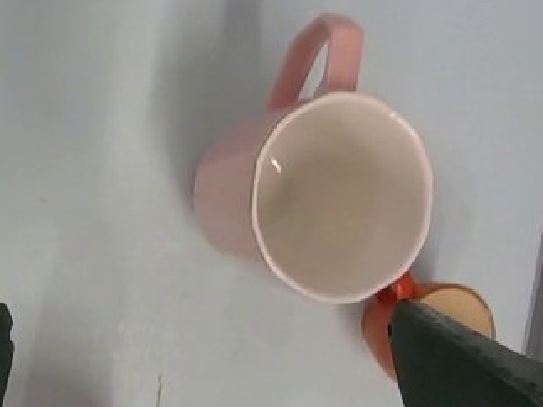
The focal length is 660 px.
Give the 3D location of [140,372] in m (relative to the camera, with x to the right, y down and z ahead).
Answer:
(-0.070, 0.091, 0.344)

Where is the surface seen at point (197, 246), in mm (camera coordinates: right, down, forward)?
(-40, 23, 354)

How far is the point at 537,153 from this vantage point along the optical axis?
44.4 centimetres

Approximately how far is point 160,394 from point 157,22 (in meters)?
0.20

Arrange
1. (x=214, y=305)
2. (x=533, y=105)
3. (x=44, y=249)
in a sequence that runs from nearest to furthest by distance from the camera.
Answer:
(x=44, y=249)
(x=214, y=305)
(x=533, y=105)

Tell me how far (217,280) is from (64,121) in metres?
0.12

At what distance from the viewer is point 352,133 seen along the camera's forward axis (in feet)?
0.98

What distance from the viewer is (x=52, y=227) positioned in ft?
1.06

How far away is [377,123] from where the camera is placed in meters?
0.28

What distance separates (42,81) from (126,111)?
1.74 inches

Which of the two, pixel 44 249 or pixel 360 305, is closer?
pixel 44 249

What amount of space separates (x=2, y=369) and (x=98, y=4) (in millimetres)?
237

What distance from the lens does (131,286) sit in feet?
1.12

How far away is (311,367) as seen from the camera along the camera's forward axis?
38.5 cm

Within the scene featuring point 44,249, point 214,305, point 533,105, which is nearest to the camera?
point 44,249

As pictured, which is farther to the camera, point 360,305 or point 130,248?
point 360,305

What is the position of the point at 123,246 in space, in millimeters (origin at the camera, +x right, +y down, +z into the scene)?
(-78, 22, 338)

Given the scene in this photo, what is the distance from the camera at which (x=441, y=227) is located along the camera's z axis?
1.366 feet

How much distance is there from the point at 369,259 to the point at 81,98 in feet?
0.53

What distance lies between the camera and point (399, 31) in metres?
0.40

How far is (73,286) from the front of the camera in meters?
0.33
